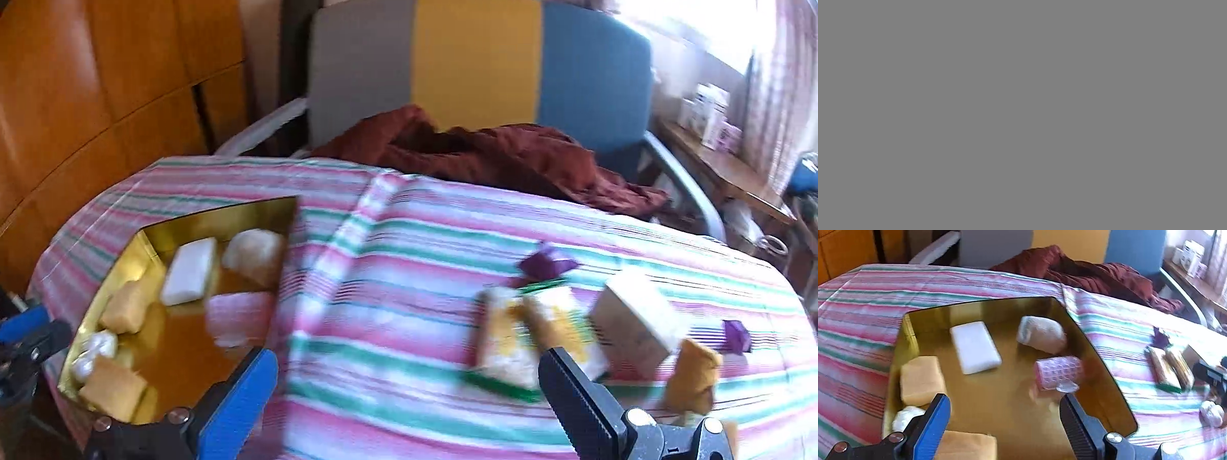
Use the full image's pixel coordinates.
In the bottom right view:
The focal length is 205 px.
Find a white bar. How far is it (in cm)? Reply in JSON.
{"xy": [975, 347], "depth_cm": 31.1}
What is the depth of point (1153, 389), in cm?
28.5
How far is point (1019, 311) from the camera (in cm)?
37.3
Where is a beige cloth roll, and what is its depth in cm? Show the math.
Location: (1042, 334)
Opposite edges: (1019, 325), (1066, 342)
Span in the image = sqrt((1066 - 1019)^2 + (342 - 325)^2) = 50 px
True span ≈ 7.9 cm
Depth = focal length * true span / span in the image = 205 * 7.9 / 50 = 32.4 cm
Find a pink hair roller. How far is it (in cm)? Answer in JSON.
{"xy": [1059, 374], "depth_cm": 26.5}
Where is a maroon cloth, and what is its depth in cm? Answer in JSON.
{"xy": [1089, 273], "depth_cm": 60.4}
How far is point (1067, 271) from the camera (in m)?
0.63
